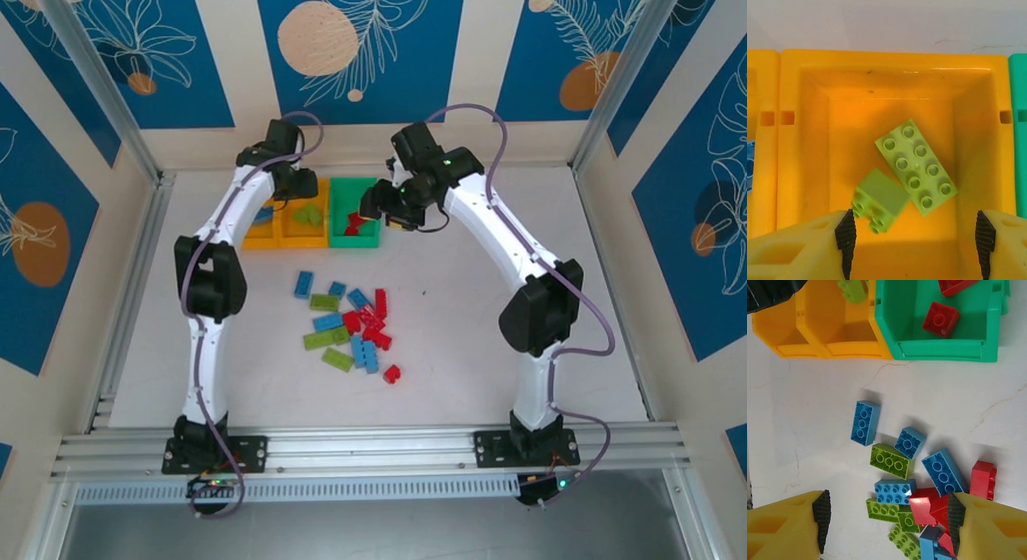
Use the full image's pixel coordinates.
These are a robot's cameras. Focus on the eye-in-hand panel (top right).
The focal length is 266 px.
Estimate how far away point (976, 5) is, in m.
0.231
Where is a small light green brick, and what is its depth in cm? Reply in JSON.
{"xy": [878, 199], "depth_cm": 16.9}
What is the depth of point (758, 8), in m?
0.206
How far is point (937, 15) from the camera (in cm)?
22.6
